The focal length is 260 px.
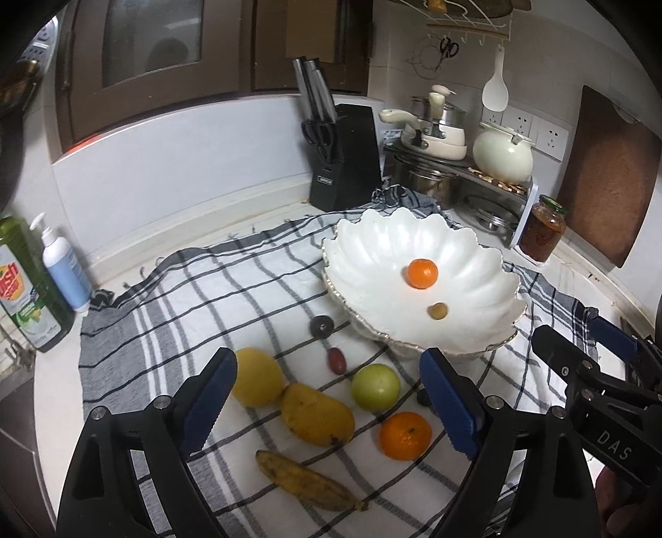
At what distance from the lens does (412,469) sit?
181 millimetres

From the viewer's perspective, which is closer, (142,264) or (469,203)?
(142,264)

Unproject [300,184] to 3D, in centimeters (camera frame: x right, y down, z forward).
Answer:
(-6.3, -21.9, 55.0)

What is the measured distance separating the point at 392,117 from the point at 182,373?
1.738ft

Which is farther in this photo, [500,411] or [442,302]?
[442,302]

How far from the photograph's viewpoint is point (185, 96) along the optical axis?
0.307 meters

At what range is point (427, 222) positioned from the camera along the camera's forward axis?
1.334ft

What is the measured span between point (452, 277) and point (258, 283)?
0.999ft

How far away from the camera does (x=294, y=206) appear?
0.553 meters

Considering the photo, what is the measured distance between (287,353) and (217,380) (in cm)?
20.0

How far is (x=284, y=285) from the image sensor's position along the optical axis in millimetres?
362

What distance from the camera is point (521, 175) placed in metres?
0.421

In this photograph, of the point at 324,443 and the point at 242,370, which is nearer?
the point at 324,443

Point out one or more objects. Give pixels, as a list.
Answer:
- dish soap bottle (25, 282)
- pump bottle (64, 265)

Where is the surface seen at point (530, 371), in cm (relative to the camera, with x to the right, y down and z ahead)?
(27.7, 12.4, 25.1)

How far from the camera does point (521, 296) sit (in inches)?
14.26

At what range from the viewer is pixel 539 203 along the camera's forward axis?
16.04 inches

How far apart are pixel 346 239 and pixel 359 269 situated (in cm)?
4.8
